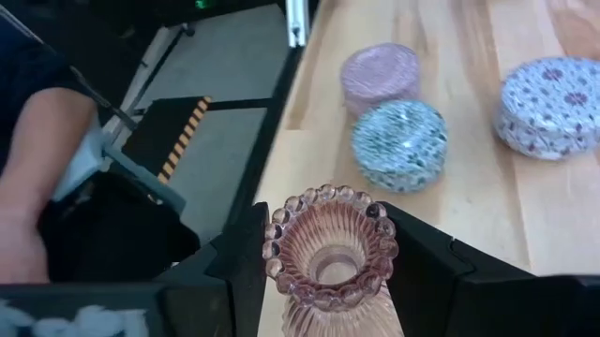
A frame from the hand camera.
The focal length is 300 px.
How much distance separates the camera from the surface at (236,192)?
Looking through the camera, the surface at (236,192) is about 26.9 centimetres away.
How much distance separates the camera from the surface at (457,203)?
Looking through the camera, the surface at (457,203) is about 20.2 centimetres away.
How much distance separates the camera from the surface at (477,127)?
Looking through the camera, the surface at (477,127) is about 22.8 centimetres away.
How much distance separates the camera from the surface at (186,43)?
Looking through the camera, the surface at (186,43) is about 240.6 centimetres away.
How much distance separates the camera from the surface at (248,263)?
Looking through the camera, the surface at (248,263) is about 7.2 centimetres away.
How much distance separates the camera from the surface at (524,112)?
Looking through the camera, the surface at (524,112) is about 18.1 centimetres away.
